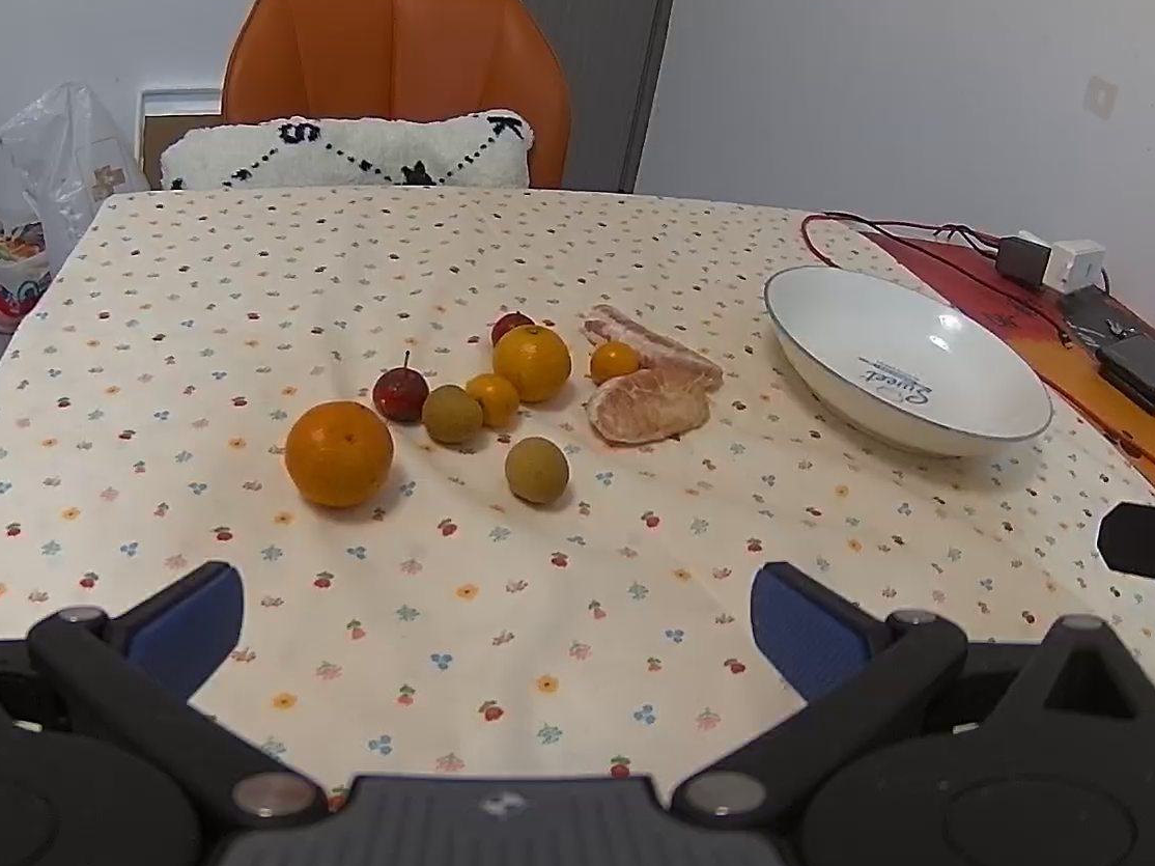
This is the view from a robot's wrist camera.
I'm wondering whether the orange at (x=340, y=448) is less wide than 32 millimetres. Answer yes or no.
No

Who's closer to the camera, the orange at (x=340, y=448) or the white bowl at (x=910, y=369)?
The orange

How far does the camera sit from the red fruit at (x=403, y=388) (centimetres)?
35.7 centimetres

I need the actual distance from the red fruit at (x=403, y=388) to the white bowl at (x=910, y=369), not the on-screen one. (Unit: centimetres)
35.4 centimetres

